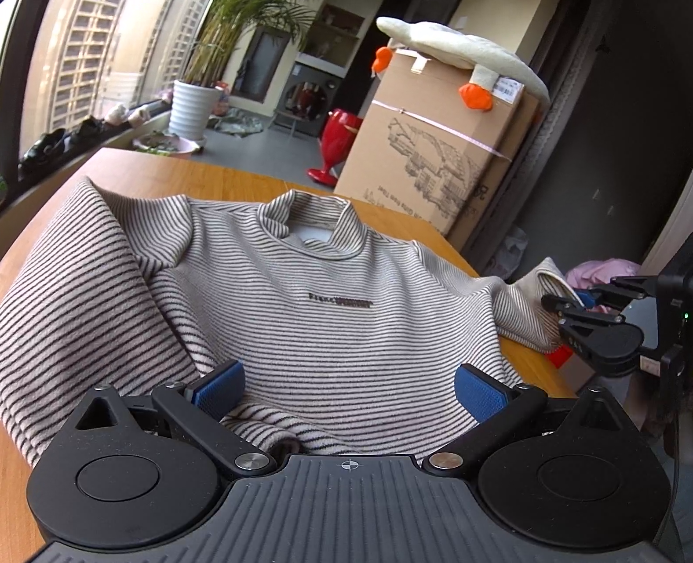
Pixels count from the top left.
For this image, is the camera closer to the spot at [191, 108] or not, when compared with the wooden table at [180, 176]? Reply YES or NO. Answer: NO
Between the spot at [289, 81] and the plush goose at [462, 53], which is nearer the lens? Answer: The plush goose at [462, 53]
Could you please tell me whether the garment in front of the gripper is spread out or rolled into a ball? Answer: The garment is spread out, with some creases and folds.
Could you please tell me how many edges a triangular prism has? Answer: A triangular prism has nine edges.
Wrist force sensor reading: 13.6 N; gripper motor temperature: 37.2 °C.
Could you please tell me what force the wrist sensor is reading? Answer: The wrist force sensor is reading 13.6 N.
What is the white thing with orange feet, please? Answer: A plush toy
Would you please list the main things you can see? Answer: Striped top, wooden table, cardboard packaging, plush toy, potted plant, shoes, robot grippers
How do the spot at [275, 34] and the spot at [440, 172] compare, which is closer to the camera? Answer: The spot at [440, 172]
